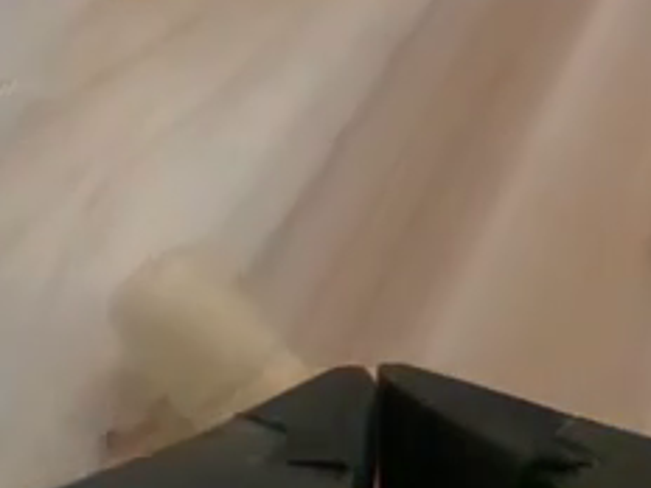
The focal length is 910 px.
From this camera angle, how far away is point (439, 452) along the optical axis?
0.081 meters

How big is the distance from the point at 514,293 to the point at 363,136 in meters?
0.042

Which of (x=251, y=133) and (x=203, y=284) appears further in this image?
(x=251, y=133)

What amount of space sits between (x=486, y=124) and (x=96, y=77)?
80 mm

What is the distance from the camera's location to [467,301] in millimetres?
166

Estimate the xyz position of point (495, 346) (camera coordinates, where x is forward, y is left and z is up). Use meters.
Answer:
(0.163, -0.030, -0.018)

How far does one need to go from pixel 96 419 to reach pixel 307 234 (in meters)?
0.051

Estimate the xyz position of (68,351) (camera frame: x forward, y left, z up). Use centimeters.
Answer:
(13.6, 3.9, -1.6)

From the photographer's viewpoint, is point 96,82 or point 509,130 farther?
point 509,130

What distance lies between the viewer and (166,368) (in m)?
0.135

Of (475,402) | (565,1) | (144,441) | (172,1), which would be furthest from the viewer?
(565,1)

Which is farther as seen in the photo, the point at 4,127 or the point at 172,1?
the point at 172,1

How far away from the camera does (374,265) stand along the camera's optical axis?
16.4 centimetres

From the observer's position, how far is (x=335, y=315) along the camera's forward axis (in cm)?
15.5

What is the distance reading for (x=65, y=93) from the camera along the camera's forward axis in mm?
160

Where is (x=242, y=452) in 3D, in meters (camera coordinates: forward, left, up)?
(0.067, 0.006, -0.015)

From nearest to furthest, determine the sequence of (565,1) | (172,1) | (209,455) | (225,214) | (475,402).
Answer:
(209,455)
(475,402)
(225,214)
(172,1)
(565,1)

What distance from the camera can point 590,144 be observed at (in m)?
0.200

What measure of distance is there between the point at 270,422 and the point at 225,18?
0.123 metres

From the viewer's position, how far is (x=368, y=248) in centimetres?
16.5

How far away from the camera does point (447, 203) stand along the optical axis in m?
0.177

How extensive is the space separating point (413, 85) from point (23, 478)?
111 millimetres
